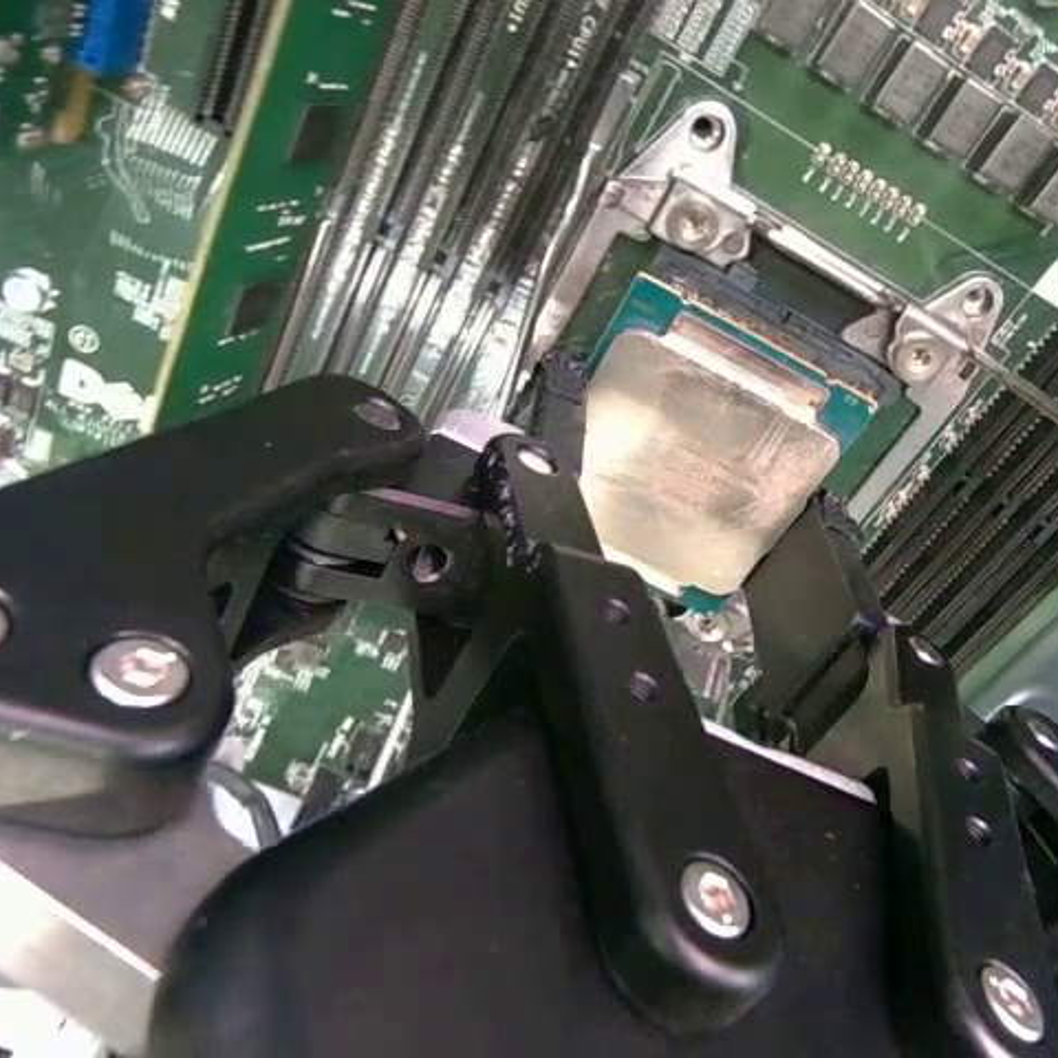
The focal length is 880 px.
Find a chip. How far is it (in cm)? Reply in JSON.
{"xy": [918, 78], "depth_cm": 12.9}
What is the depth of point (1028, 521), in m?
0.175
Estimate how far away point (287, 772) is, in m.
0.223
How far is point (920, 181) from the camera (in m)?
0.143
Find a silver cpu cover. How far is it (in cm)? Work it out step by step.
Location: (710, 452)
Endpoints: (587, 404), (795, 515)
Size in pixels = sqrt((795 - 587)^2 + (515 - 404)^2) = 236 px
Real size ≈ 4.0 cm
Depth = focal length * real size / size in pixels = 880 * 4.0 / 236 = 14.9 cm
